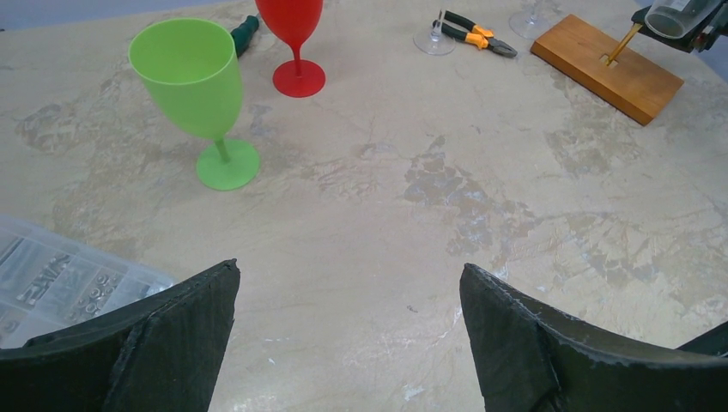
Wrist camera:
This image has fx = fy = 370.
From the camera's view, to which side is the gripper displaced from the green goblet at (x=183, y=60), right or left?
Right

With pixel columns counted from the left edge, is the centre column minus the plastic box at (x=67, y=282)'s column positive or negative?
Positive

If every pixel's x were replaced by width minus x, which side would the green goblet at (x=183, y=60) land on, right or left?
Right

